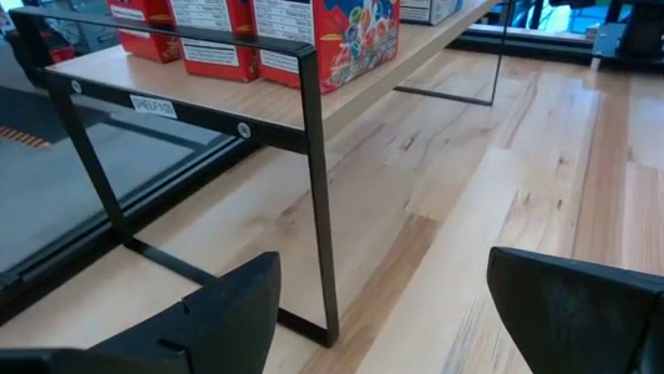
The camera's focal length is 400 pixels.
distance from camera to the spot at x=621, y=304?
Roughly 64 mm.
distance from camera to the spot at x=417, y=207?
Roughly 360 mm.
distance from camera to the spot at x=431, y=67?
Roughly 658 mm.
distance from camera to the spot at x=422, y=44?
Roughly 264 mm.
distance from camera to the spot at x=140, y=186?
Roughly 1972 mm.
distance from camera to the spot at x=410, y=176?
Roughly 403 mm.
